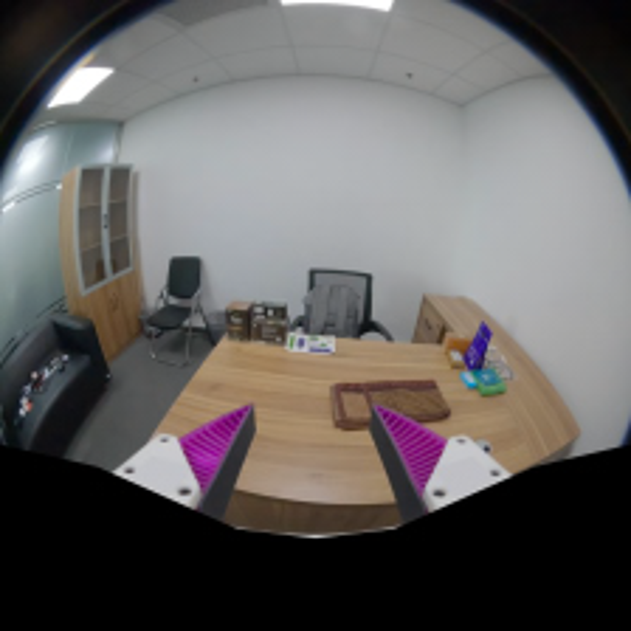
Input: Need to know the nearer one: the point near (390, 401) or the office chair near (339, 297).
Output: I'd say the point near (390, 401).
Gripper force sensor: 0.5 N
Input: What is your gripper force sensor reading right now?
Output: My gripper force sensor reads 0.5 N.
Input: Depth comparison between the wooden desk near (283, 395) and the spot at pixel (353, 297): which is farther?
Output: My answer is the spot at pixel (353, 297).
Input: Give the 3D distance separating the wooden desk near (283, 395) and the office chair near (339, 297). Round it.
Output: Just about 0.9 meters.
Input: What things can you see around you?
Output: I can see a wooden desk, chairs, a grey backpack, some boxes, a brown folded item, a cabinet and a black sofa.
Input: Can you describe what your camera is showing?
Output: I see an office with white walls, where my two gripper fingers point towards a wooden desk with a brown folded item and a few other things on it.
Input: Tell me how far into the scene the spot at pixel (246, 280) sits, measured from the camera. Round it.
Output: 2.1 meters or so.
